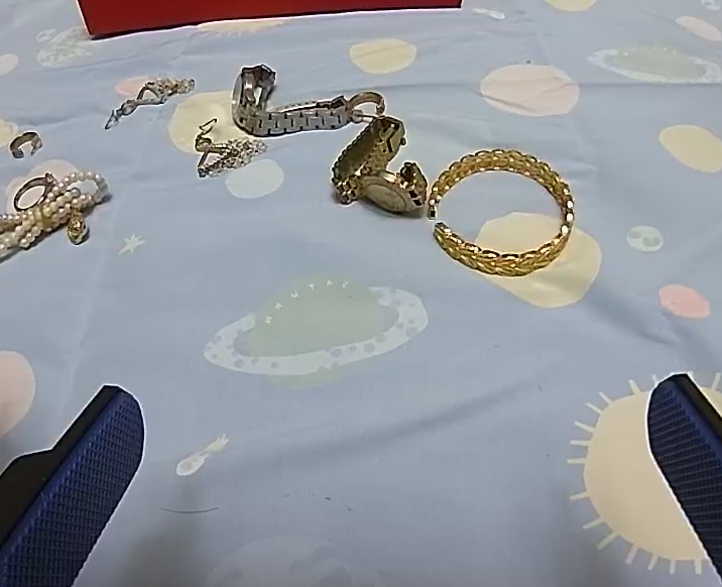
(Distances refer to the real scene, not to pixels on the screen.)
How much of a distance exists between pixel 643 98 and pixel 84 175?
264 millimetres

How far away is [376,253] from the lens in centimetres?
22.8

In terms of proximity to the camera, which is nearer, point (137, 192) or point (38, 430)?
point (38, 430)

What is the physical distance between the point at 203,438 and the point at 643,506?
0.135 m

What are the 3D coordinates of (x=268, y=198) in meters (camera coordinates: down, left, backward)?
(-0.038, 0.038, -0.250)

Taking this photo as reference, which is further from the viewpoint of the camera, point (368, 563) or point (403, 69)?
point (403, 69)

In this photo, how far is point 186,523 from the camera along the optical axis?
172 millimetres

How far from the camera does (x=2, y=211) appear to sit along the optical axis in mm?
260

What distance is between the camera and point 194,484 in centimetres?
18.0

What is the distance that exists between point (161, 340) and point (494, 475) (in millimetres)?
121

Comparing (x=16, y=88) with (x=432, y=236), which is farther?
(x=16, y=88)

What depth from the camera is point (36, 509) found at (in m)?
0.076

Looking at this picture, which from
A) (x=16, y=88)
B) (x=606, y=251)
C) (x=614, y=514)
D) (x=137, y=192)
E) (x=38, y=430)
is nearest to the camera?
(x=614, y=514)

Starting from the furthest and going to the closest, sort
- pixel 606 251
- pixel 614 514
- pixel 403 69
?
pixel 403 69 > pixel 606 251 > pixel 614 514

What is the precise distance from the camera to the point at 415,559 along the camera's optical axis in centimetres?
16.2

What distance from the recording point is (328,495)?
0.576 feet

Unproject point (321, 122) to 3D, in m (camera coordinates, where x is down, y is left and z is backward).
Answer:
(-0.077, 0.018, -0.274)

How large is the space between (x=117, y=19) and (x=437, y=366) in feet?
0.970

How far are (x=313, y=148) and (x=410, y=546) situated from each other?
6.82 inches

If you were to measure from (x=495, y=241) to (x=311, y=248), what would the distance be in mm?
69

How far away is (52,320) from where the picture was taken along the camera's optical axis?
0.221 meters

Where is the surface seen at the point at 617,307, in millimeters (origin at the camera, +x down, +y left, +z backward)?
(7, -89, -205)

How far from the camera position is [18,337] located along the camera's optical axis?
8.52 inches
